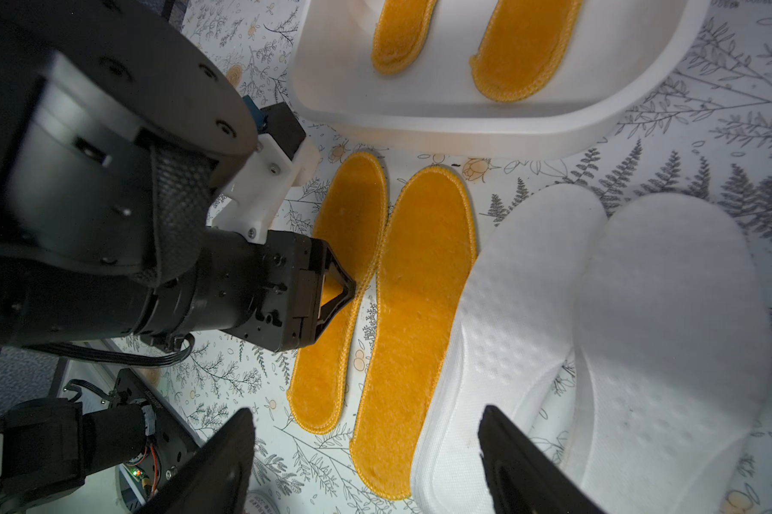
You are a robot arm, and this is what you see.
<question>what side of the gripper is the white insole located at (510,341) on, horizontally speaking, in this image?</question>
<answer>Right.</answer>
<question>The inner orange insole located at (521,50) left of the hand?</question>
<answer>No.</answer>
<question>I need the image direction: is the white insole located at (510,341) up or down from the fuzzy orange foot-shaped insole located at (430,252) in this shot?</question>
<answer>Down.</answer>
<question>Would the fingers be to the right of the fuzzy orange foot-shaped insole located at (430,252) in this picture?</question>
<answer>No.</answer>
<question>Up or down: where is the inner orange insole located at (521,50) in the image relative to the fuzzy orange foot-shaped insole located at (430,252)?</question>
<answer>Up.</answer>
